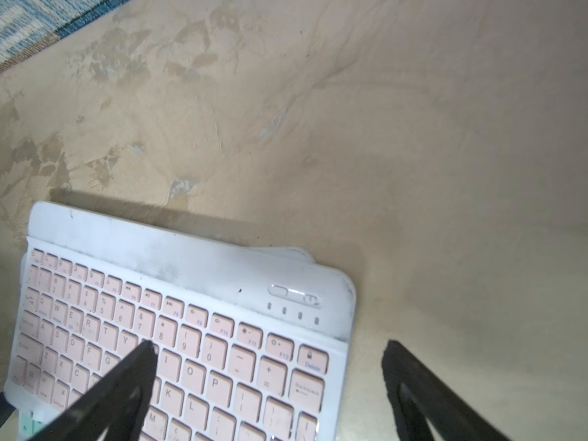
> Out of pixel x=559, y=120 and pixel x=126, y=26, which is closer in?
pixel x=559, y=120
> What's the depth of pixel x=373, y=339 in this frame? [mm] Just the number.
125
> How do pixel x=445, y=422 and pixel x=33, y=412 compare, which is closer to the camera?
pixel x=445, y=422
